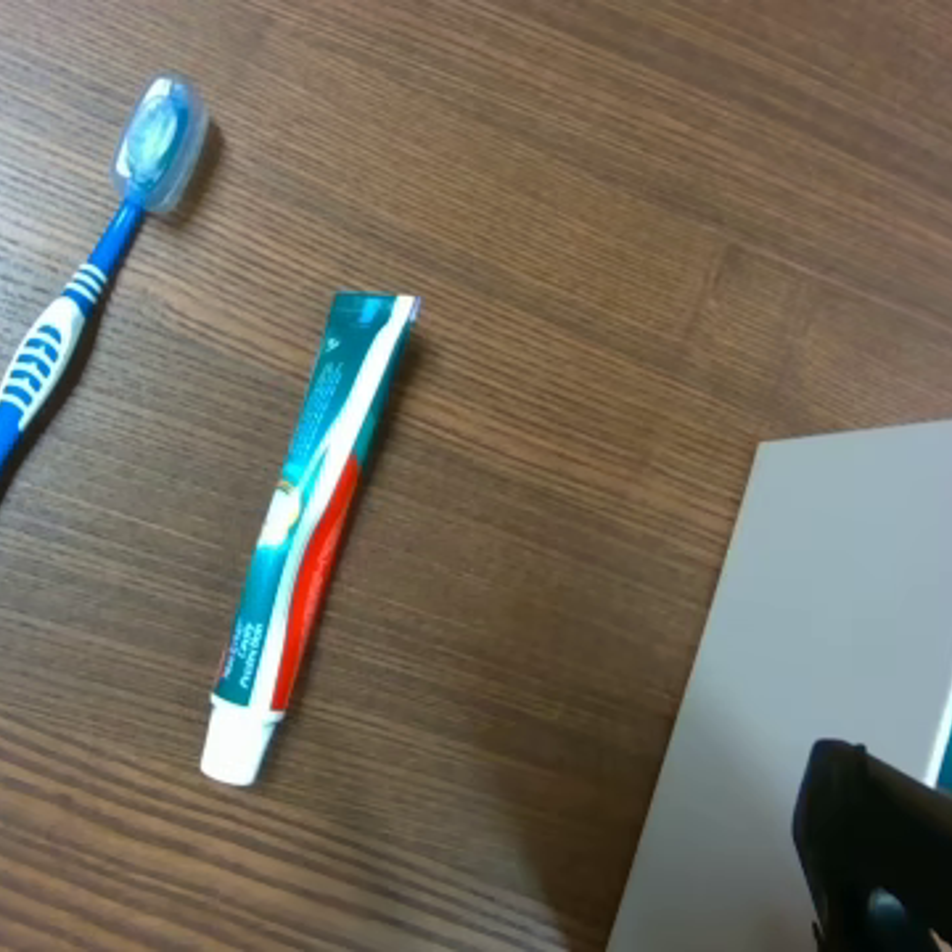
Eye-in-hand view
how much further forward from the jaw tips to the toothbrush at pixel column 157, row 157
18 centimeters.
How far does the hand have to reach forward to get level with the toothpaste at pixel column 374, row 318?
17 centimeters.
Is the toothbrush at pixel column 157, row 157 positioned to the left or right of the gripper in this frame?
Left.
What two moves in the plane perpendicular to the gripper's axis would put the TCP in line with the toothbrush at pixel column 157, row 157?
Left 6 centimeters, up 5 centimeters.
